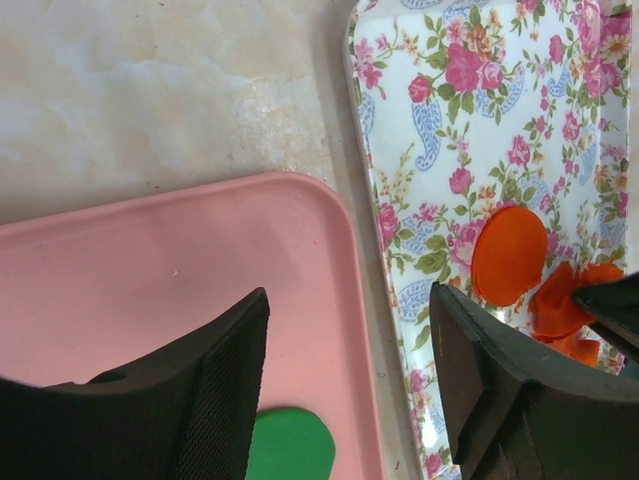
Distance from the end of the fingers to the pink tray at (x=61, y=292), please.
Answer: 10.0 centimeters.
